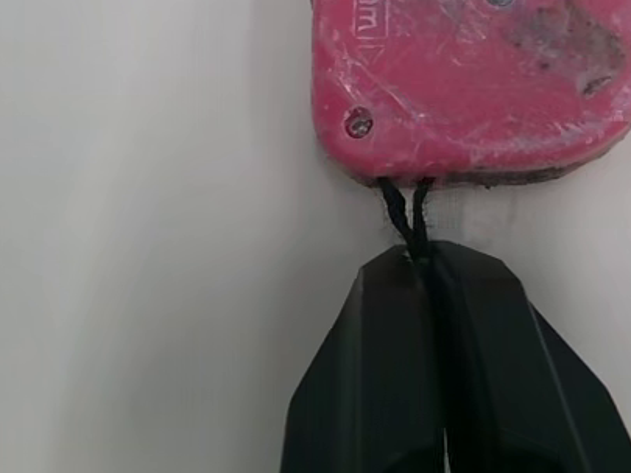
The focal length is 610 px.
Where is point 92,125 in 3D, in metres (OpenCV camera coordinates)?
(-0.044, -0.022, 0.123)

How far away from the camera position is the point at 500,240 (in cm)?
10.5

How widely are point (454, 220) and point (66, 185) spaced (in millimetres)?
74

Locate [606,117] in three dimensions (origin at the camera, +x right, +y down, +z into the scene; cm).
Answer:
(4.5, -1.8, 9.0)

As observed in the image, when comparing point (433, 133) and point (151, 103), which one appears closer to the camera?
point (433, 133)

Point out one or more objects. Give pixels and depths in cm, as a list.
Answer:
- pink tape measure (489, 10): 9.7 cm

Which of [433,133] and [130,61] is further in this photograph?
[130,61]

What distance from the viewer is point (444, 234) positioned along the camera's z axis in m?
0.107

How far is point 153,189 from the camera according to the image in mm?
118

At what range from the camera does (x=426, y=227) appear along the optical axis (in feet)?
0.352

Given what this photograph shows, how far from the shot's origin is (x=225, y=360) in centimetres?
10.8

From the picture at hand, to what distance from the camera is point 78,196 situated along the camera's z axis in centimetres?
12.0

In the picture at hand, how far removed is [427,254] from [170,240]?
49mm

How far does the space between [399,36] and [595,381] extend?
0.060 m

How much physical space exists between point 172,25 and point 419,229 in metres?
0.068

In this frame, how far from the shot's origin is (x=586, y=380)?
0.212 feet

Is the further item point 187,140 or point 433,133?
point 187,140

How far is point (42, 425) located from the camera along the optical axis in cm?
11.1
